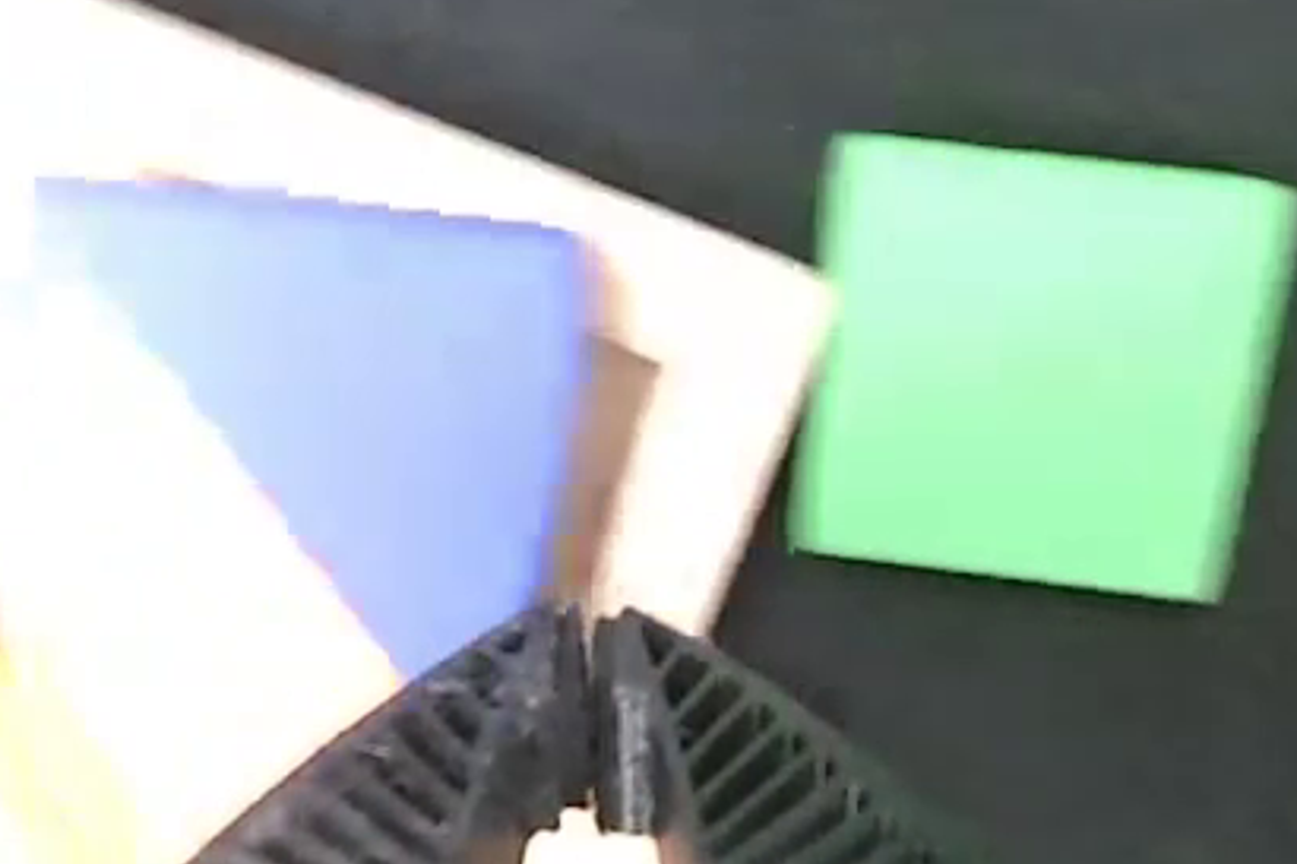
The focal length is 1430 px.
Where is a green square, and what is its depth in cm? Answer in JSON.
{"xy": [1054, 340], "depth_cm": 12.0}
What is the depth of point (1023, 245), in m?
0.12
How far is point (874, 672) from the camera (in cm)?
13.9
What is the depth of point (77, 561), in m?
0.13
